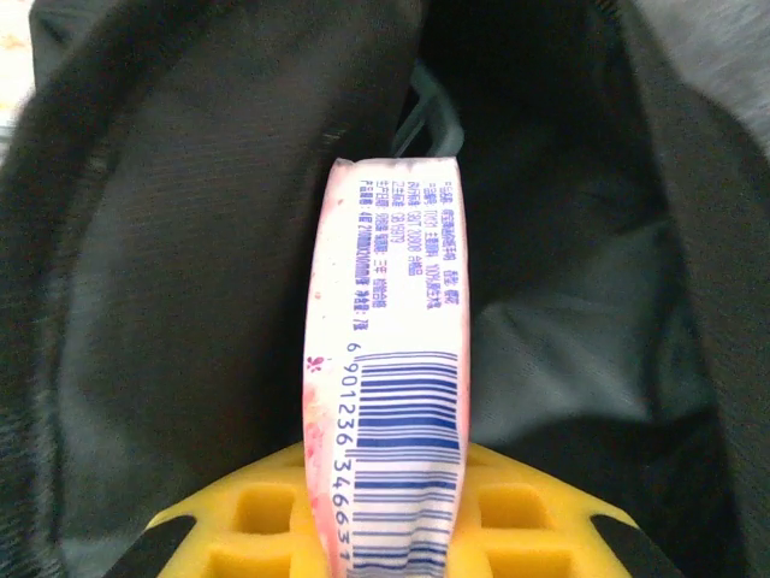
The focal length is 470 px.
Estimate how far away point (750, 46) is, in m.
0.144
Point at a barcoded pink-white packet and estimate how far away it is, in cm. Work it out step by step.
Location: (386, 334)
Edges: (304, 368), (468, 368)
Size in the image = 468 - 304 = 164 px
Physical size ≈ 2.2 cm
Distance = focal length * physical size / size in the image = 470 * 2.2 / 164 = 6.3 cm
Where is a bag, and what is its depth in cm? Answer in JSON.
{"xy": [181, 135], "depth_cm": 7.0}
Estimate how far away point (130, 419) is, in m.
0.067
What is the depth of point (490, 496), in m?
0.069
